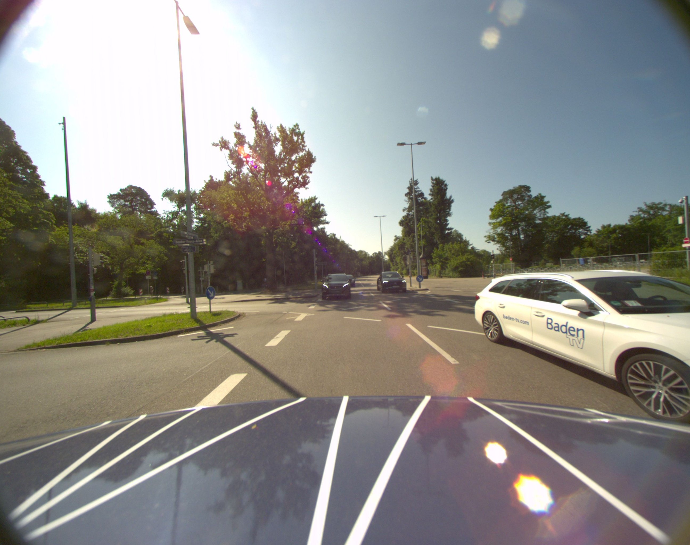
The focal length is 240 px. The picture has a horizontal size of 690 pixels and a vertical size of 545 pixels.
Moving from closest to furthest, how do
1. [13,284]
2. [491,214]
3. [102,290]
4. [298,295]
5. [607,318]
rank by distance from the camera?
1. [607,318]
2. [298,295]
3. [13,284]
4. [102,290]
5. [491,214]

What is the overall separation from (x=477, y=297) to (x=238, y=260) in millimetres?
35294

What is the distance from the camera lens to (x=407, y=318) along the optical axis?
28.2 ft

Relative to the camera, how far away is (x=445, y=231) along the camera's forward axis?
63298 millimetres

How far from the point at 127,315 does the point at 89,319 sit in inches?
62.7

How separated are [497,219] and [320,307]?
2826 inches

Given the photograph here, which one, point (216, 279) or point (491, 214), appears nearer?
point (216, 279)

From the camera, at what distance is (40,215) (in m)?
28.0

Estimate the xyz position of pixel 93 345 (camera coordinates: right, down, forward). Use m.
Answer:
(-6.97, 1.94, 6.67)

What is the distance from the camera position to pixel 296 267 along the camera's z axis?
184ft

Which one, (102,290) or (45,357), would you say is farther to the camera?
(102,290)

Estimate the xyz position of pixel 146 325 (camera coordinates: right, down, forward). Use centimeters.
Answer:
(-774, 192, 937)

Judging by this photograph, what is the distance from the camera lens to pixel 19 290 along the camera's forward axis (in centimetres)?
2660

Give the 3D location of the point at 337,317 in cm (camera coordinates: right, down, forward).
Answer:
(-35, 163, 936)

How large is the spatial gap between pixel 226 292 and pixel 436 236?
1896 inches

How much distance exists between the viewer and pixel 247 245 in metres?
36.4

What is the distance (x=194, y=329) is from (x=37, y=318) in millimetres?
14743

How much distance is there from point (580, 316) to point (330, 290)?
39.2 feet

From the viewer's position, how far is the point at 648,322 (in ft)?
9.75

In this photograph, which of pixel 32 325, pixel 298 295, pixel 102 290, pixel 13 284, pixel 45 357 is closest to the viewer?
pixel 45 357

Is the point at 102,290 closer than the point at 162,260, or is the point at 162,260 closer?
the point at 162,260

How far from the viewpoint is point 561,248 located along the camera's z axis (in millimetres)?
76590

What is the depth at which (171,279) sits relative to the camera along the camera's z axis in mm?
38038
